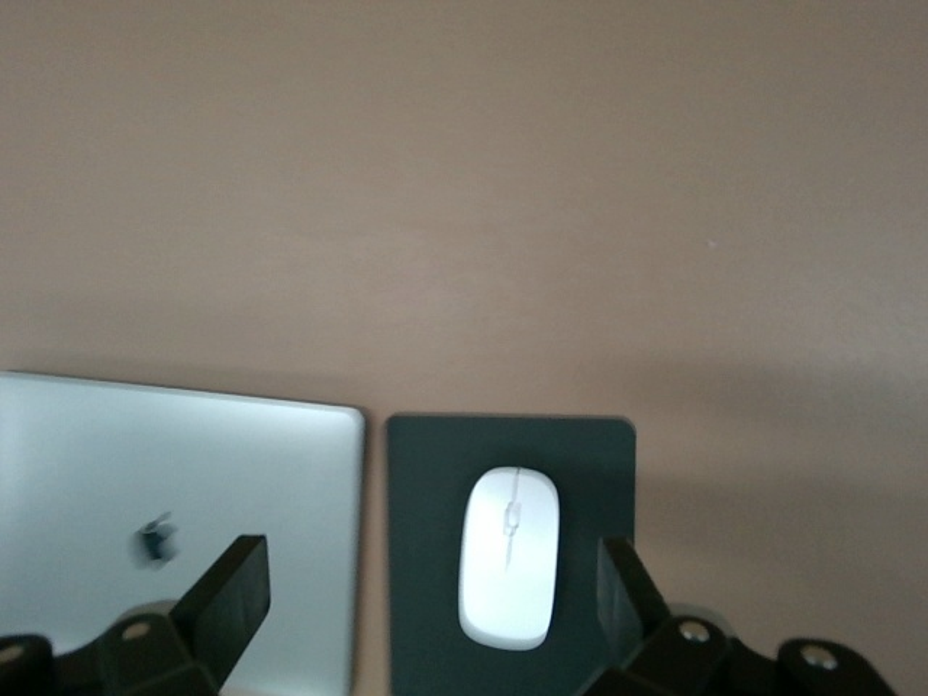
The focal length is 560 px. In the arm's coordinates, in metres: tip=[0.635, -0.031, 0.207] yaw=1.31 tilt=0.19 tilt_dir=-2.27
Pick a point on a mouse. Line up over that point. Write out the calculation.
Mouse: at (508, 576)
Where the gripper would land: (507, 447)
Gap right in the picture ~ 0.001 m
Gap up in the picture ~ -0.077 m
Picture right, in the arm's axes = (cos(yaw), sin(yaw)) = (cos(1.31), sin(1.31)) = (0.258, 0.966)
Picture up, in the arm's axes = (-sin(yaw), cos(yaw)) = (-0.966, 0.258)
Move = gap right * picture right + gap up * picture up = 0.001 * (0.258, 0.966) + (-0.077) * (-0.966, 0.258) = (0.075, -0.019) m
Target = tip + move = (0.635, -0.031) + (0.075, -0.019) = (0.710, -0.050) m
Distance to move = sqrt(0.075**2 + (-0.019)**2) = 0.077 m
Already lined up (within 0.02 m)? 0.077 >= 0.02, so no
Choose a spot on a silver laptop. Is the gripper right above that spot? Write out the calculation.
Silver laptop: at (108, 463)
Where the gripper would land: (507, 447)
Gap right in the picture ~ -0.291 m
Gap up in the picture ~ -0.015 m
Picture right, in the arm's axes = (cos(yaw), sin(yaw)) = (cos(1.31), sin(1.31)) = (0.258, 0.966)
Picture up, in the arm's axes = (-sin(yaw), cos(yaw)) = (-0.966, 0.258)
Move = gap right * picture right + gap up * picture up = -0.291 * (0.258, 0.966) + (-0.015) * (-0.966, 0.258) = (-0.061, -0.285) m
Target = tip + move = (0.635, -0.031) + (-0.061, -0.285) = (0.574, -0.316) m
Distance to move = sqrt((-0.061)**2 + (-0.285)**2) = 0.291 m
Lined up (within 0.02 m)? 0.291 >= 0.02, so no
